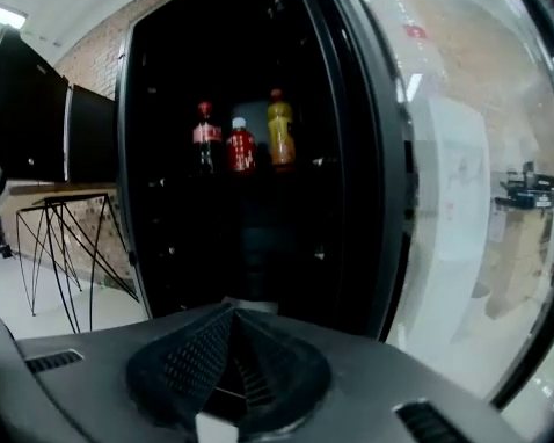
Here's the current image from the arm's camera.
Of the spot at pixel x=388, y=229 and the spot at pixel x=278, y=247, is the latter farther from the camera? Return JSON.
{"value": true}
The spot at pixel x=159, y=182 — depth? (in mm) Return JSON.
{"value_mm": 292}
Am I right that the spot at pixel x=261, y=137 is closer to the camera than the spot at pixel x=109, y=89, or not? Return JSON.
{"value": true}
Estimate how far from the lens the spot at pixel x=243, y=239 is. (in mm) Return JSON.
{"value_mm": 539}
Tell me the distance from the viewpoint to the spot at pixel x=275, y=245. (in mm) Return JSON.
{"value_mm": 535}
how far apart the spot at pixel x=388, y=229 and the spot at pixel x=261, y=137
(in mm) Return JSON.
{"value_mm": 422}
